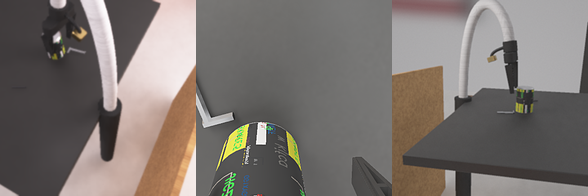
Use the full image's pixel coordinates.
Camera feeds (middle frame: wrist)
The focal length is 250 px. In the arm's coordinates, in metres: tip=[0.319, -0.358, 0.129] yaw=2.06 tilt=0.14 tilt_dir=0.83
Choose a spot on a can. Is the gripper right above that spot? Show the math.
Can: at (258, 166)
Where the gripper would land: (270, 107)
Error right in the picture ≈ -0.008 m
Error up in the picture ≈ -0.013 m
Picture right, in the arm's axes = (cos(yaw), sin(yaw)) = (cos(2.06), sin(2.06)) = (-0.470, 0.883)
Picture up, in the arm's axes = (-sin(yaw), cos(yaw)) = (-0.883, -0.470)
Move = error right * picture right + error up * picture up = -0.008 * (-0.470, 0.883) + (-0.013) * (-0.883, -0.470) = (0.015, -0.001) m
Target = tip + move = (0.319, -0.358) + (0.015, -0.001) = (0.334, -0.359) m
Distance to move = sqrt(0.015^2 + (-0.001)^2) = 0.015 m
Lined up (within 0.02 m)? 0.015 < 0.02, so yes
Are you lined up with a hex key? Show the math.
Hex key: at (198, 95)
Where the gripper would land: (270, 107)
Error right in the picture ≈ -0.062 m
Error up in the picture ≈ 0.018 m
Picture right, in the arm's axes = (cos(yaw), sin(yaw)) = (cos(2.06), sin(2.06)) = (-0.470, 0.883)
Picture up, in the arm's axes = (-sin(yaw), cos(yaw)) = (-0.883, -0.470)
Move = error right * picture right + error up * picture up = -0.062 * (-0.470, 0.883) + 0.018 * (-0.883, -0.470) = (0.013, -0.063) m
Target = tip + move = (0.319, -0.358) + (0.013, -0.063) = (0.332, -0.421) m
Distance to move = sqrt(0.013^2 + (-0.063)^2) = 0.064 m
Lined up (within 0.02 m)? 0.064 >= 0.02, so no
